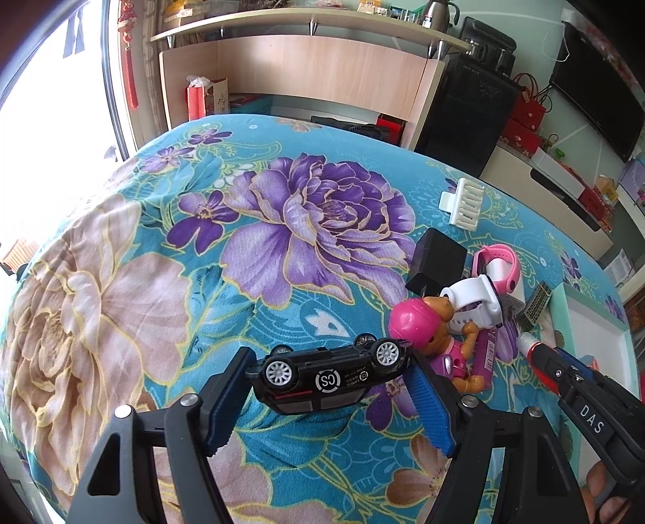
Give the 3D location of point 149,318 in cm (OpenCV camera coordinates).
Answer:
(-12.6, 2.4, 14.1)

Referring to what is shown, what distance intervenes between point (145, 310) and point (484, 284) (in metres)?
0.241

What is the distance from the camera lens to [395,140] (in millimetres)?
1158

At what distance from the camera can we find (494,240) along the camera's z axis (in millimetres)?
247

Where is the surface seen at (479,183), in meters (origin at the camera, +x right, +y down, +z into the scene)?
(0.241, -0.160, 0.315)

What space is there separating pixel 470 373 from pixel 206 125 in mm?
483

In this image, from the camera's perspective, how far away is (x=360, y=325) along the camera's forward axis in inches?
6.51

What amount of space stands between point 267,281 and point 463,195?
0.203 metres

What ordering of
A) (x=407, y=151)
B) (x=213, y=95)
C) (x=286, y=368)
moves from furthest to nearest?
1. (x=213, y=95)
2. (x=407, y=151)
3. (x=286, y=368)

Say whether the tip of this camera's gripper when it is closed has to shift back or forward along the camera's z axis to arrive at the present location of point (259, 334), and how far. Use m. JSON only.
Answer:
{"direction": "forward", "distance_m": 0.021}

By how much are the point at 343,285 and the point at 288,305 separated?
4.4cm

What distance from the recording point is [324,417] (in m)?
0.128

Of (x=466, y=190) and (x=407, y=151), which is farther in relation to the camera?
(x=407, y=151)

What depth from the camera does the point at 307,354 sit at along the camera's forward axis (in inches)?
3.82

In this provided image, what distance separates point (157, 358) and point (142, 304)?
0.151ft

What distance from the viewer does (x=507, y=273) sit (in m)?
0.189

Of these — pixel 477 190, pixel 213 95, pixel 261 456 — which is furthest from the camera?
pixel 213 95

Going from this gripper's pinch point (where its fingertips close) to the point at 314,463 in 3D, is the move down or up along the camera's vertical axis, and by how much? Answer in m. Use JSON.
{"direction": "down", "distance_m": 0.064}

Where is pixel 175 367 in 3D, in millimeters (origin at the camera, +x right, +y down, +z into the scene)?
(-95, 52, 128)

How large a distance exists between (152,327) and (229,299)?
6.1 cm

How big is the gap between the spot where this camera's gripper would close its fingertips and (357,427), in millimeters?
52

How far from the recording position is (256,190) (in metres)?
0.229

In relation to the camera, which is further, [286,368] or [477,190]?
[477,190]

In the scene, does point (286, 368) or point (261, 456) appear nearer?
point (286, 368)

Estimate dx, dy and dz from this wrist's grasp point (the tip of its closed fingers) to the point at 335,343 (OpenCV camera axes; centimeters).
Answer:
(0.5, 0.3, 2.5)

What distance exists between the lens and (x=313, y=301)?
6.72 inches

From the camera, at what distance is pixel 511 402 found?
0.144 metres
